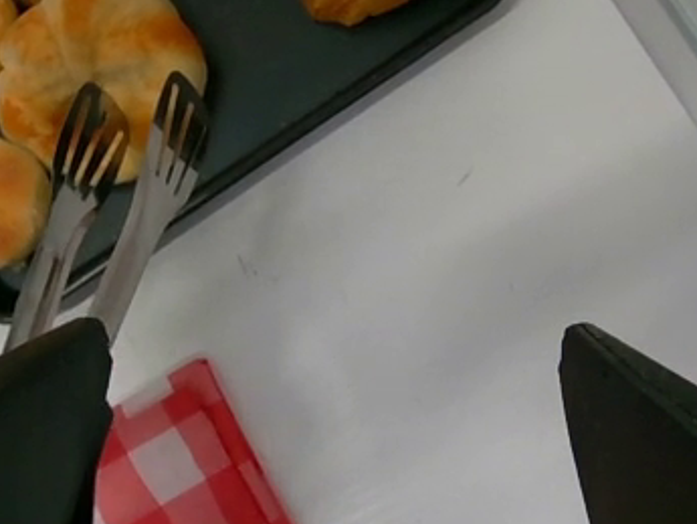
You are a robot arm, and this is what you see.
Query: Say whether point <493, 444> is located less than 56 cm from the camera that shot this. Return a boolean.
Result: True
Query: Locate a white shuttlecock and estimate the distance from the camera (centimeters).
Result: I can't spot any white shuttlecock.
Query: If I'm looking through this camera, how far away is point <380, 338> (centimeters)?
Result: By my estimate, point <380, 338> is 39.9 cm from the camera.
